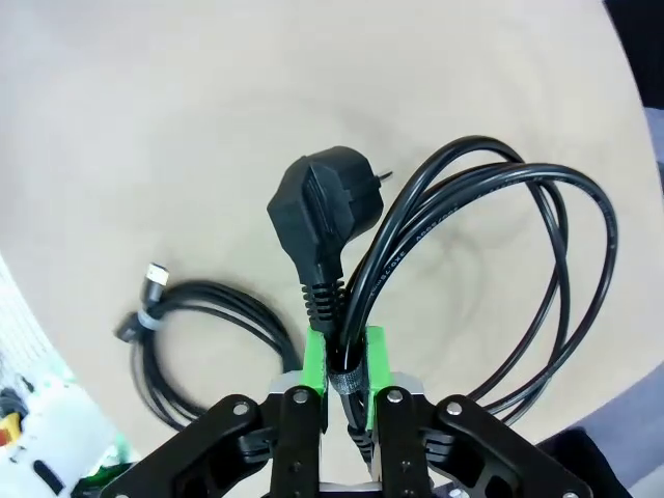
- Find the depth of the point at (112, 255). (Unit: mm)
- Depth: 271 mm.
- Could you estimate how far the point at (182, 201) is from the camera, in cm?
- Approximately 25.6 cm.
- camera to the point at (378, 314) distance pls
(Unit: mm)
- I'd estimate 280 mm.
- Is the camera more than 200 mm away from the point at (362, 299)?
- No.
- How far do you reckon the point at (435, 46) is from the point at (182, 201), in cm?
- It comes to 20.8 cm.
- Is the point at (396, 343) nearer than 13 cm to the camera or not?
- No.
